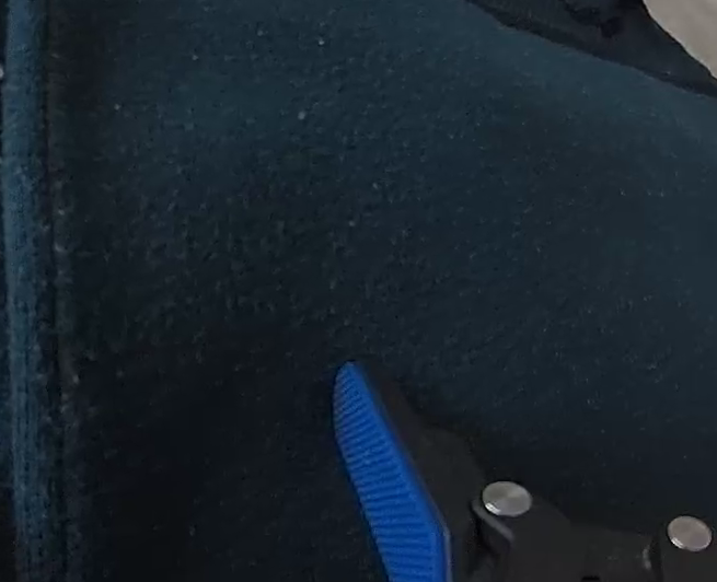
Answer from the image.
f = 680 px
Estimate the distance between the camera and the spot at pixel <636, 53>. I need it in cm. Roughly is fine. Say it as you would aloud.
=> Twenty-nine centimetres.
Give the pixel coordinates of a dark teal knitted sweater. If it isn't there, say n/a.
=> <386, 199>
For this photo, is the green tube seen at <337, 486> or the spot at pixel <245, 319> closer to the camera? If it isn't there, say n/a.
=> n/a
